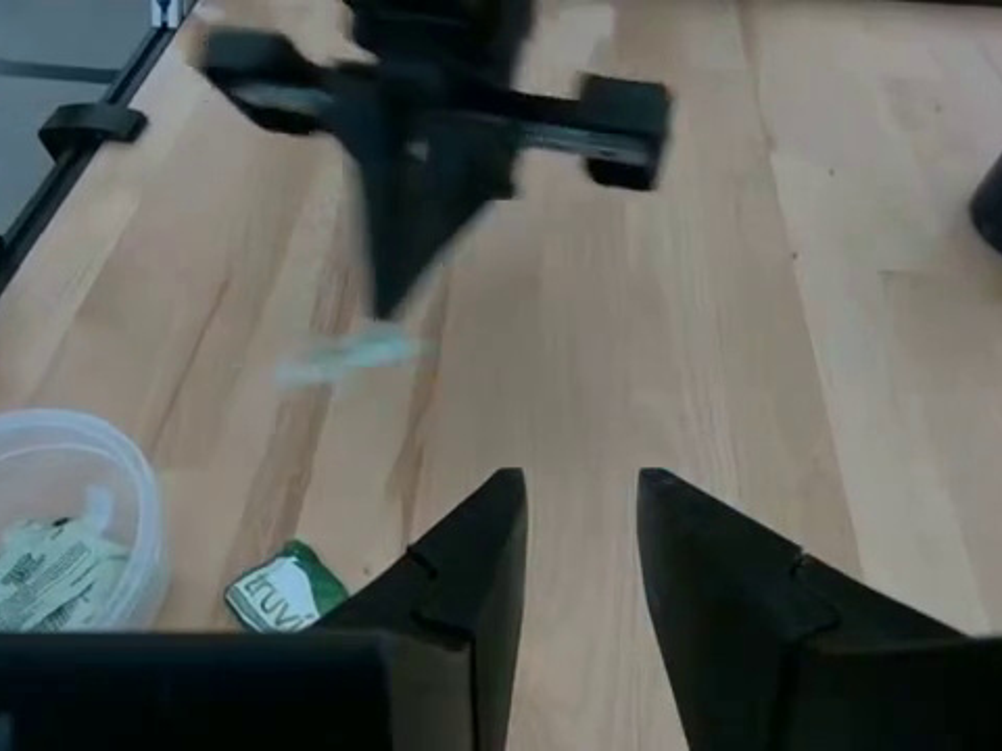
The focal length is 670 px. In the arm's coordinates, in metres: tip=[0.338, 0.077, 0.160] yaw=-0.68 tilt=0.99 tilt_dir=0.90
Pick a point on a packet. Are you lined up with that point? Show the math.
Packet: pixel (284, 595)
Where the gripper would land if it went straight down: (544, 701)
Gap right in the picture ≈ -0.098 m
Gap up in the picture ≈ 0.034 m
Picture right, in the arm's axes = (cos(yaw), sin(yaw)) = (cos(-0.68), sin(-0.68)) = (0.778, -0.629)
Picture up, in the arm's axes = (-sin(yaw), cos(yaw)) = (0.629, 0.778)
Move = gap right × picture right + gap up × picture up = -0.098 × (0.778, -0.629) + 0.034 × (0.629, 0.778) = (-0.055, 0.088) m
Target = tip + move = (0.338, 0.077) + (-0.055, 0.088) = (0.283, 0.165) m
Length of the move = √((-0.055)² + 0.088²) = 0.104 m
Lined up (within 0.02 m)? 0.104 ≥ 0.02, so no
